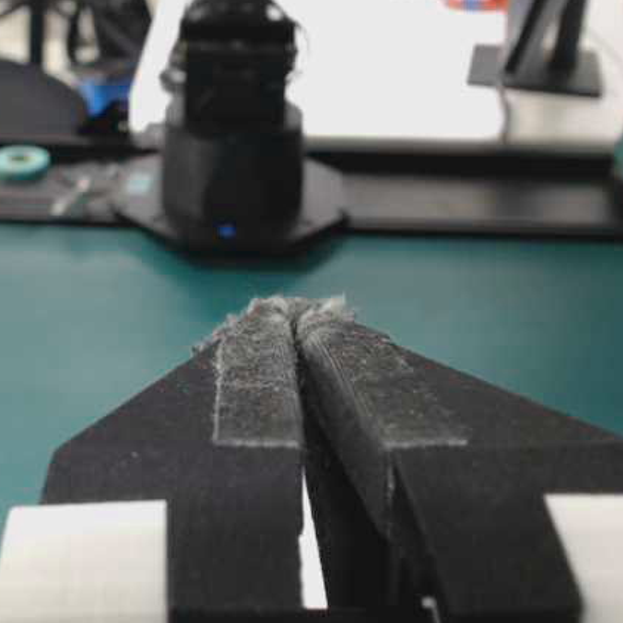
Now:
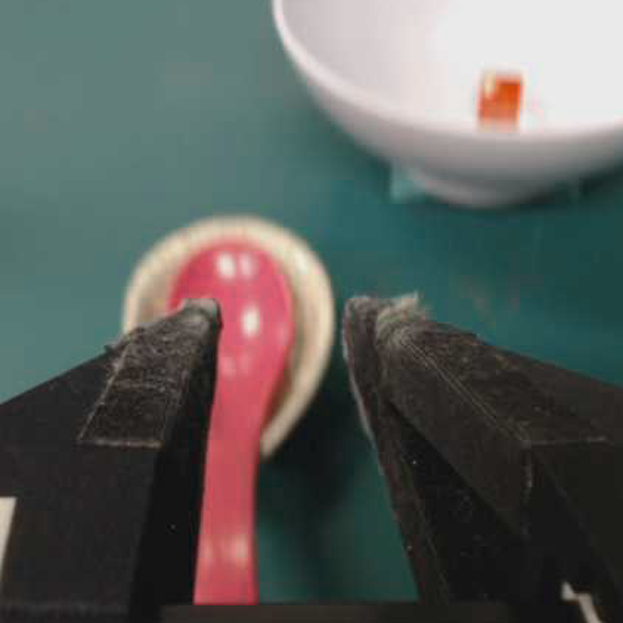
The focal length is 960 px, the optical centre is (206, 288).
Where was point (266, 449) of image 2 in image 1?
out of view
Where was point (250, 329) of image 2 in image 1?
out of view
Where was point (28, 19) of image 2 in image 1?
out of view
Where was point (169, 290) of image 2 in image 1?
out of view
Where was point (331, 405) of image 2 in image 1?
out of view
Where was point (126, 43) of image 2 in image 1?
out of view
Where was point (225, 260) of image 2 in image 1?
out of view
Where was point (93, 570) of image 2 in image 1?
on the gripper
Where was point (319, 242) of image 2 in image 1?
out of view
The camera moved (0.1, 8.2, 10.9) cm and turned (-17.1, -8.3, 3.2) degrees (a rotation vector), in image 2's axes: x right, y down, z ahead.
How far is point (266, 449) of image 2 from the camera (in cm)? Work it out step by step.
Same point in image 1: out of view, so can't triangulate
Depth by eye ≈ 25.3 cm
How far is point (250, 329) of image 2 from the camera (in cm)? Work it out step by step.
Same point in image 1: out of view, so can't triangulate
Depth by eye ≈ 28.0 cm
